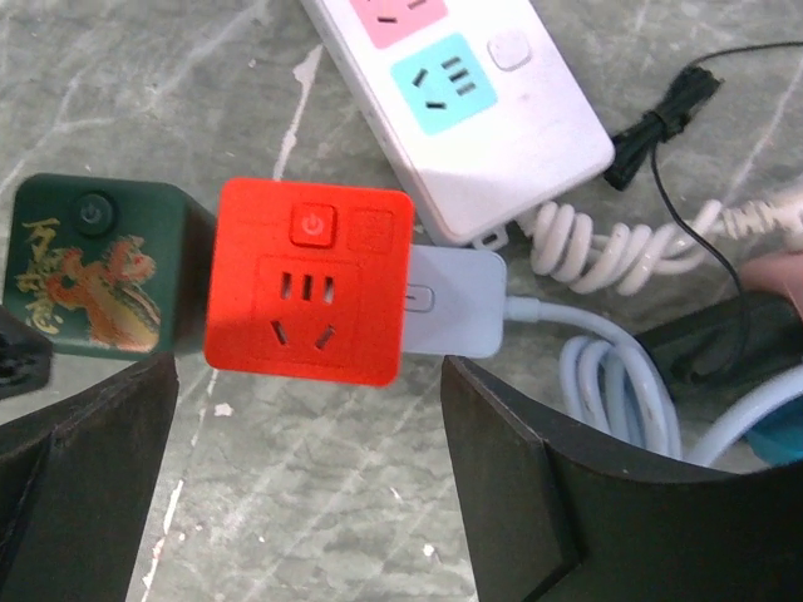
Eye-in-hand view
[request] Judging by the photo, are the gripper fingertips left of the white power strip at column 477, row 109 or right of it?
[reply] Left.
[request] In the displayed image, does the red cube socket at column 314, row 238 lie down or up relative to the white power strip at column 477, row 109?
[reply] Down.
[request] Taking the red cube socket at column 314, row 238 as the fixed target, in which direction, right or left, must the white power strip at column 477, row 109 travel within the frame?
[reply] Left.
